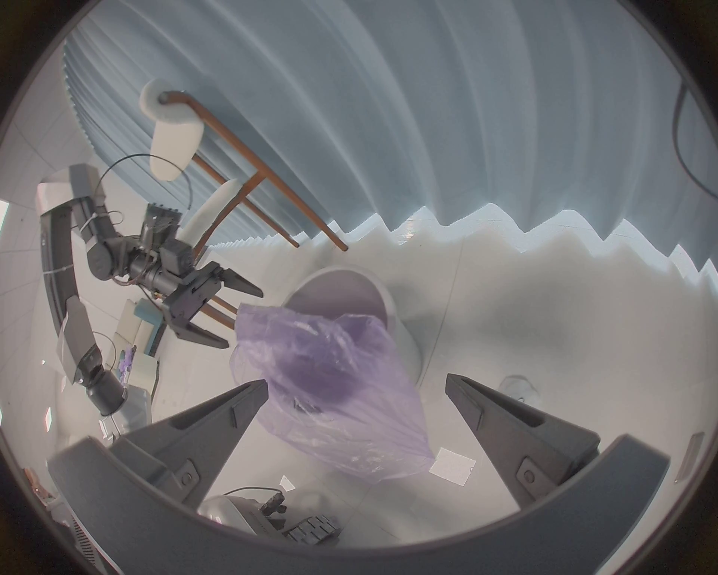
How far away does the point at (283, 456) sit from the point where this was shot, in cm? ~41.5 cm
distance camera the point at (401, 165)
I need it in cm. ~44.6 cm
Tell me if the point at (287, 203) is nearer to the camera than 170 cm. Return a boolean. true
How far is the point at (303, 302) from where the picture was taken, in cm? ~34.2 cm
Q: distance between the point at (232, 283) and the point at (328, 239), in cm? ~61.8 cm
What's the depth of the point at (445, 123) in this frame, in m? ~0.283 m
